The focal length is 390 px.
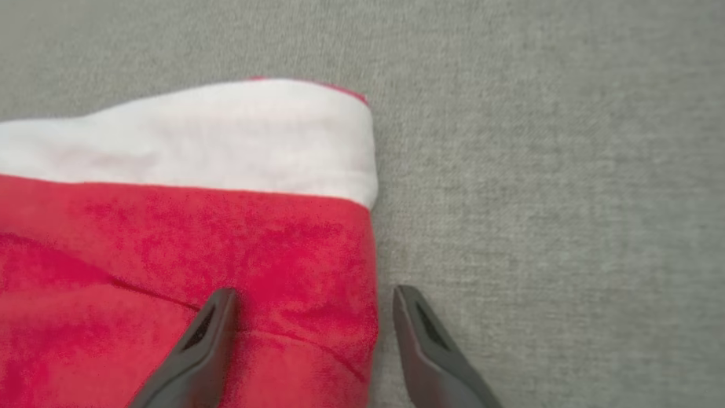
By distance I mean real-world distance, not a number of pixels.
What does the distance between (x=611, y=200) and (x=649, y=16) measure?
0.07 meters

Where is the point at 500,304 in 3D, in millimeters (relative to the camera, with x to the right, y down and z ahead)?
(36, 26, 103)

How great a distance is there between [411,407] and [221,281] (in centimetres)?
6.0

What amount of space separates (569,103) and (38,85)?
26.2 centimetres

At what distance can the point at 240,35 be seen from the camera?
7.05 inches

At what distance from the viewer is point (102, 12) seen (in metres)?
0.23

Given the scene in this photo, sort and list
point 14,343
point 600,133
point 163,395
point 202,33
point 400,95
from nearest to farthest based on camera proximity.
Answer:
point 163,395, point 14,343, point 600,133, point 400,95, point 202,33

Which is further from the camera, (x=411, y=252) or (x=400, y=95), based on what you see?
(x=400, y=95)

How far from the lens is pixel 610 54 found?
5.26 inches

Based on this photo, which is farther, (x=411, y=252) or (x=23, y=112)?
(x=23, y=112)

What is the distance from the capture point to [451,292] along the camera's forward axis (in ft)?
0.35

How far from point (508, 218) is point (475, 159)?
2.1 cm

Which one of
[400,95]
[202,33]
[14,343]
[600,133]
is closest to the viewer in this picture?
[14,343]

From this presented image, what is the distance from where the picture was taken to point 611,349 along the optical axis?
9.5 centimetres

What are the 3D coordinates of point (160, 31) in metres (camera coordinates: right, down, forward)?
(-0.103, -0.088, 0.198)

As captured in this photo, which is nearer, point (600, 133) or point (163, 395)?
point (163, 395)

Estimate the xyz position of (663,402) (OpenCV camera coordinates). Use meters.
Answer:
(0.067, 0.044, 0.088)

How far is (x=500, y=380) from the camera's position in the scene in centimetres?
9.5

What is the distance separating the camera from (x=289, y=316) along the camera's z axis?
9.5 cm

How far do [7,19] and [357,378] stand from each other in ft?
1.25

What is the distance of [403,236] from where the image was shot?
11.6 centimetres

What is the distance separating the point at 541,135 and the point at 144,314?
124mm

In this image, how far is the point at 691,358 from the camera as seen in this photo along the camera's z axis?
91 mm
